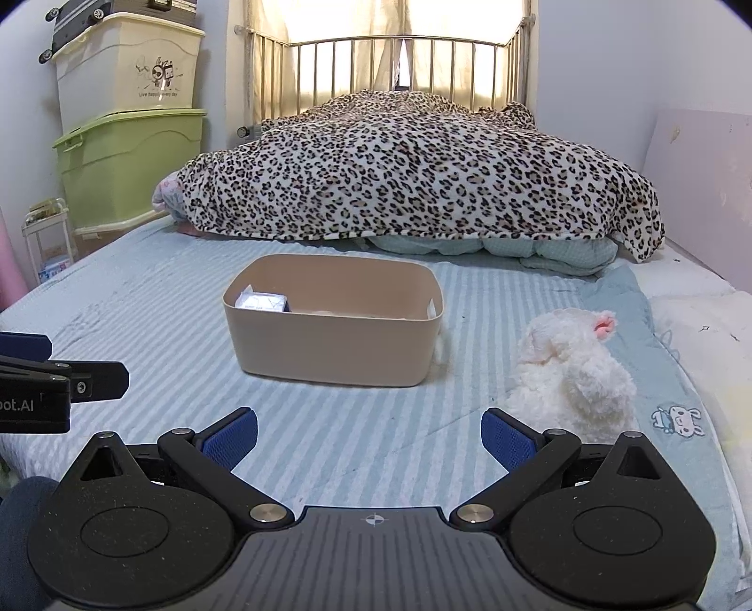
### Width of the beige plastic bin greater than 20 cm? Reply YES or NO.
YES

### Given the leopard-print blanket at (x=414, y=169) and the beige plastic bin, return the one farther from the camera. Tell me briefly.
The leopard-print blanket, it's more distant.

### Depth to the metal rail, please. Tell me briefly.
I'd say 158.2 cm.

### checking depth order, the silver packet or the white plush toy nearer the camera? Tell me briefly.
The white plush toy is in front.

